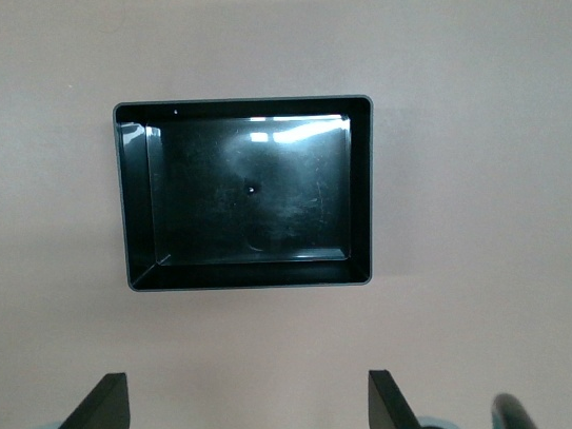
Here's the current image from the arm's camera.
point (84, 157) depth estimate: 0.612 m
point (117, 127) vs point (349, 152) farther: Point (349, 152)
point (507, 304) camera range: 0.648 m
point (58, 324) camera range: 0.644 m
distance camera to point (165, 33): 0.590 m
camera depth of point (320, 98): 0.518 m
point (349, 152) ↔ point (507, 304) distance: 0.350 m
